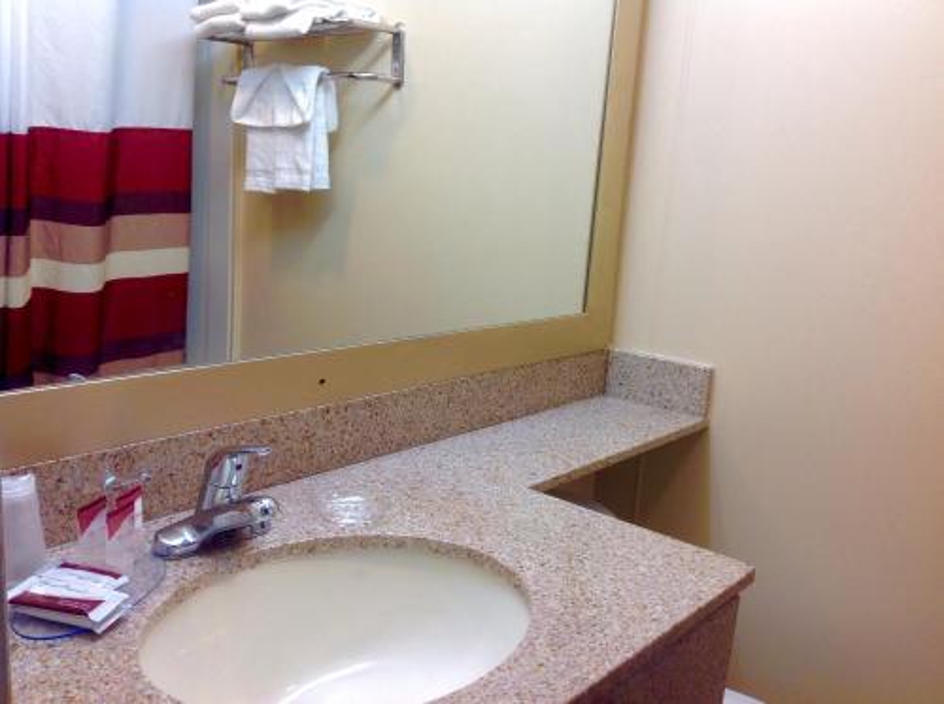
I'd like to know the distance between the soap packet seen at (72, 597) and the chrome faucet seen at (219, 506).
Answer:
about 0.19 m
does the chrome faucet seen at (219, 506) exceed 3 m in distance from the camera
True or false?
Answer:
false
The spot at pixel (729, 214) farther than the soap packet seen at (72, 597) by?
Answer:
about 0.56 m
What's the z-distance of the spot at pixel (703, 576) from the camera?
Answer:
about 1.27 m
Less than 3 m between the lens and the spot at pixel (78, 574)? True or false?
Answer:
true
Give the depth of the spot at pixel (829, 565) relative to the camera.
Answer:
about 1.65 m
